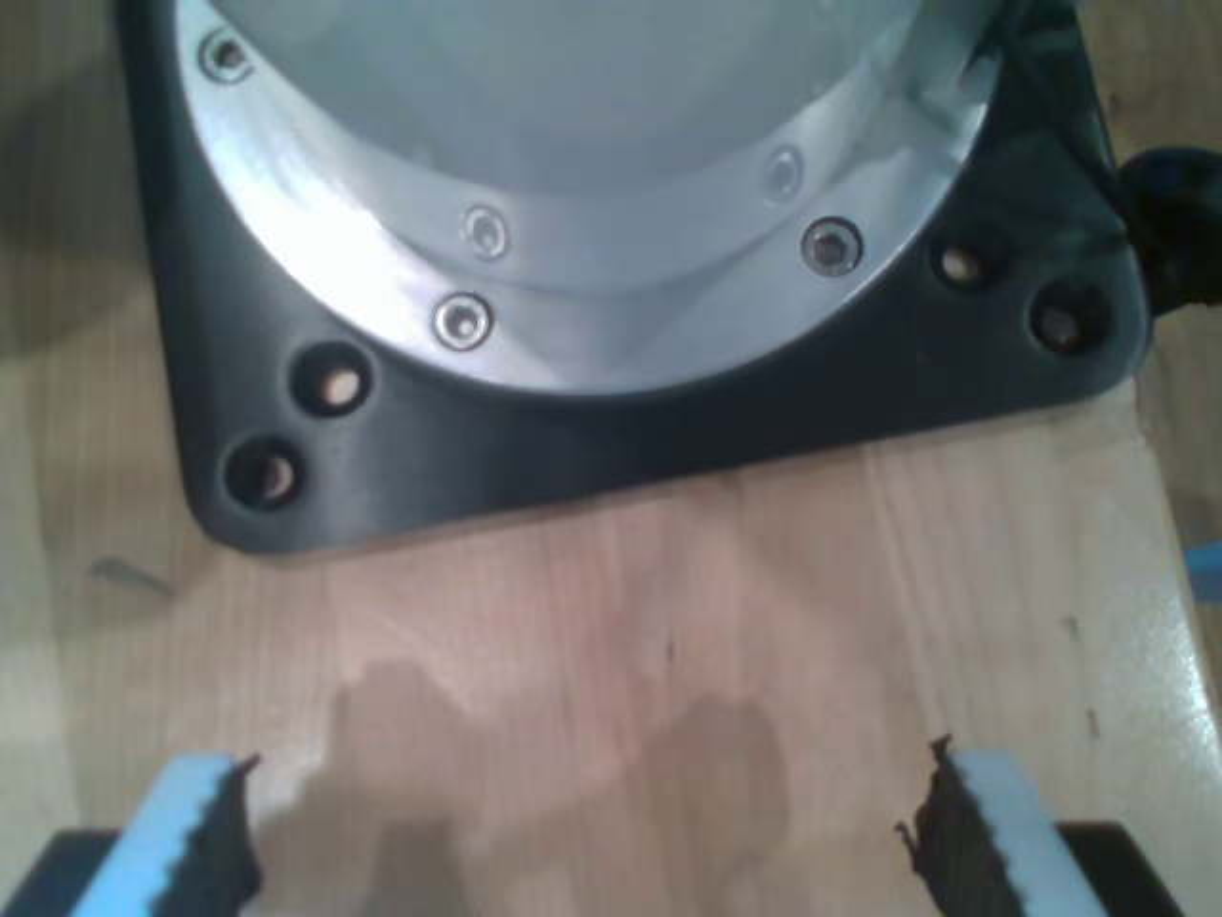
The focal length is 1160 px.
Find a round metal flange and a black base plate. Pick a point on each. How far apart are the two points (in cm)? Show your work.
Round metal flange: at (669, 281), depth ≈ 13.5 cm
Black base plate: at (923, 354), depth ≈ 17.4 cm
Offset across the image ≈ 4.0 cm
Depth offset = 17.4 - 13.5 = 3.9 cm
Total distance = sqrt(offset across the image^2 + depth offset^2) = sqrt(4.0^2 + 3.9^2) = 5.6 cm
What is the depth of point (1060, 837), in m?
0.109
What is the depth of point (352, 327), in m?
0.166
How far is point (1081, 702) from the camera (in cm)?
17.2
